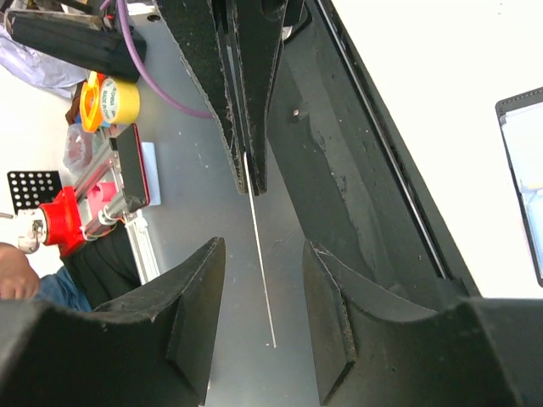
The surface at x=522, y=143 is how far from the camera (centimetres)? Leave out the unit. 26.8
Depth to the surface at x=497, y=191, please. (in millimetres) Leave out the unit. 287
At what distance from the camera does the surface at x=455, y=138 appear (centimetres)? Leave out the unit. 30.5
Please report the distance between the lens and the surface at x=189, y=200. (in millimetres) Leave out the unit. 585
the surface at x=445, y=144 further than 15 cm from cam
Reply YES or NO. YES
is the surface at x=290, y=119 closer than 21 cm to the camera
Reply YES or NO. NO
